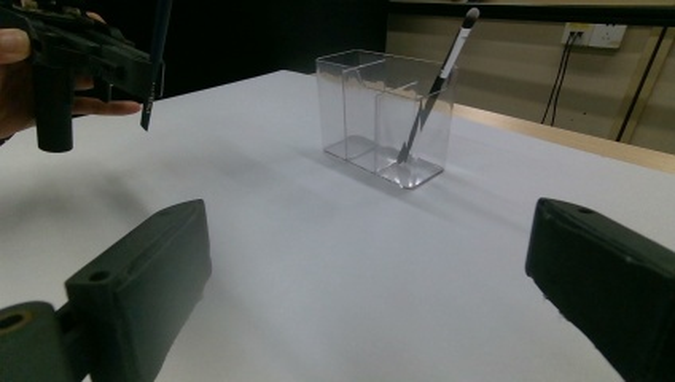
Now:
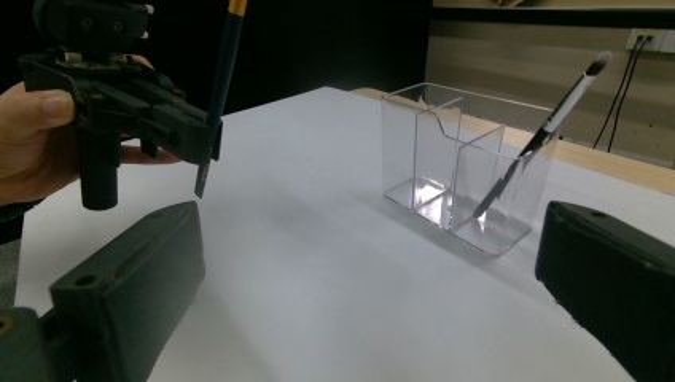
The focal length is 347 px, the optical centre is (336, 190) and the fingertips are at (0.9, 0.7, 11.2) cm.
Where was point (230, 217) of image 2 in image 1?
[184, 170]
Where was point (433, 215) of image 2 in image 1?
[365, 163]
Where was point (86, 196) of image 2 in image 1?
[41, 137]
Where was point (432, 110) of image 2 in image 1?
[355, 67]
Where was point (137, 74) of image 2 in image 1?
[90, 25]
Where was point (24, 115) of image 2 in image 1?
out of view
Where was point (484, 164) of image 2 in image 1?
[402, 115]
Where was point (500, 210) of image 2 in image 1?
[412, 154]
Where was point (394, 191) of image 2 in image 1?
[333, 147]
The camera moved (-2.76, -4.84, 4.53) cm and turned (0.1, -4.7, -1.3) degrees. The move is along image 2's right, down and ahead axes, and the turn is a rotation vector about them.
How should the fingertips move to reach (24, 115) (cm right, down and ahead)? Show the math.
Match in image 1: out of view, so can't triangulate
Depth ≈ 18.8 cm
Right of the camera ≈ -17.1 cm
Down from the camera ≈ -4.1 cm
Offset = (right, down, depth) - fingertips = (-17.1, -4.1, 18.8) - (0.9, 0.7, 11.2) = (-18.0, -4.8, 7.6) cm
Between the fingers? no
